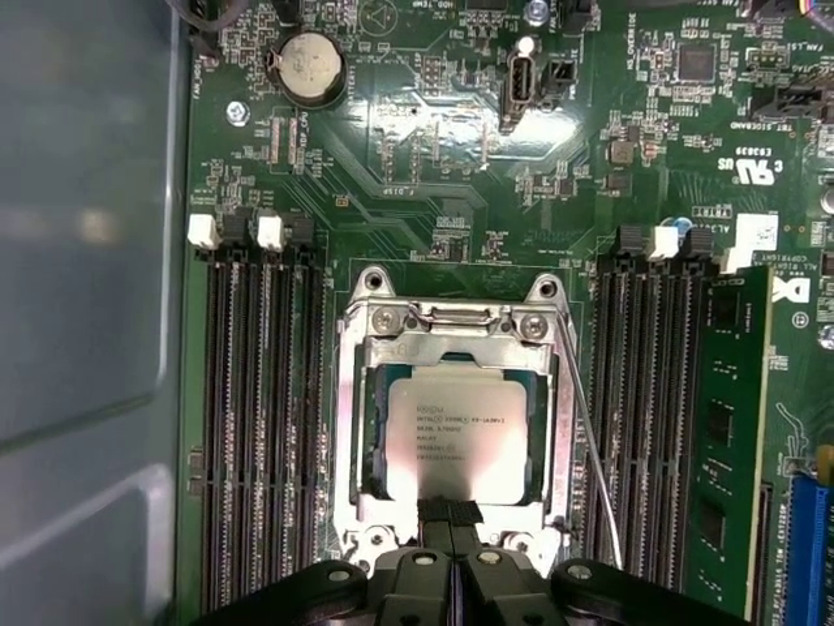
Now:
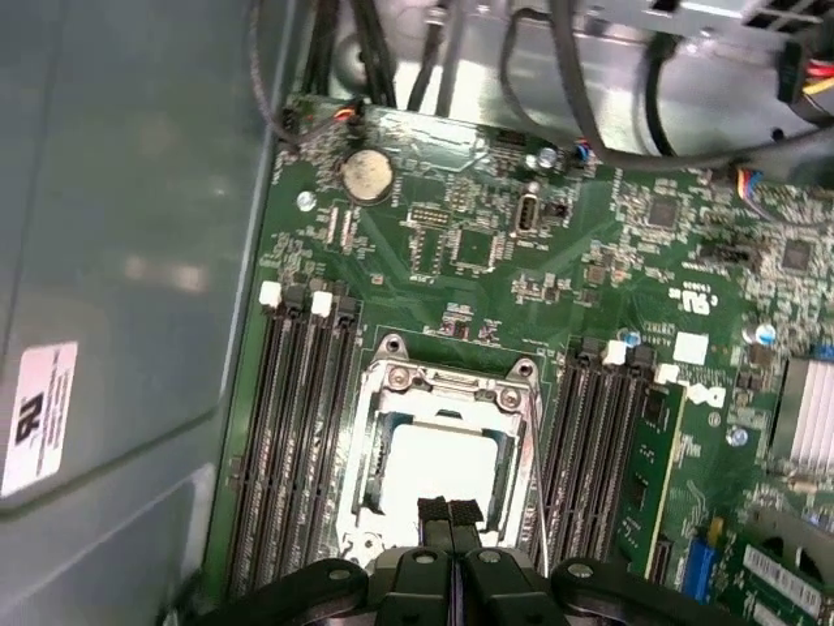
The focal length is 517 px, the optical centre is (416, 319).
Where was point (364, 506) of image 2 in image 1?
[364, 493]
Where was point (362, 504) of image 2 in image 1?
[362, 490]
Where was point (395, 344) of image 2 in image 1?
[376, 280]
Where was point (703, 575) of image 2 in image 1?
[818, 521]
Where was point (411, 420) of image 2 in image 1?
[409, 372]
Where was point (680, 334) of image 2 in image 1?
[741, 216]
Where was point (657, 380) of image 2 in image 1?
[724, 271]
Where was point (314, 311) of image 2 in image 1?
[262, 244]
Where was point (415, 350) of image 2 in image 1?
[402, 283]
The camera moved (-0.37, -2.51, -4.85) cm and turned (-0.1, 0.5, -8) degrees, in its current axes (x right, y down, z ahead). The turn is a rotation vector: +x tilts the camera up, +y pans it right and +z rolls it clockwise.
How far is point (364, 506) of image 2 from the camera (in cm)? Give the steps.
In image 1: (364, 493)
Lens distortion: small
Corrected for the turn = (364, 493) rotated by (0.1, -0.5, 8) degrees = (336, 483)
Shift in x = 336 - 364 = -28 px
Pixels from centre = 336 - 416 = -80 px
Depth = (focal length · move right - pixels from centre · move ahead) / shift = (517 · (-0.37) - (-80) · (-4.85)) / (-28) = (-191.29 - 388) / (-28) = -579.29 / (-28) = 20.7 cm
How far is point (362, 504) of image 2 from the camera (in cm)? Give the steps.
In image 1: (362, 490)
Lens distortion: small
Corrected for the turn = (362, 490) rotated by (0.1, -0.5, 8) degrees = (334, 480)
Shift in x = 334 - 362 = -28 px
Pixels from centre = 334 - 416 = -82 px
Depth = (focal length · move right - pixels from centre · move ahead) / shift = (517 · (-0.37) - (-82) · (-4.85)) / (-28) = (-191.29 - 397.7) / (-28) = -588.99 / (-28) = 21.0 cm
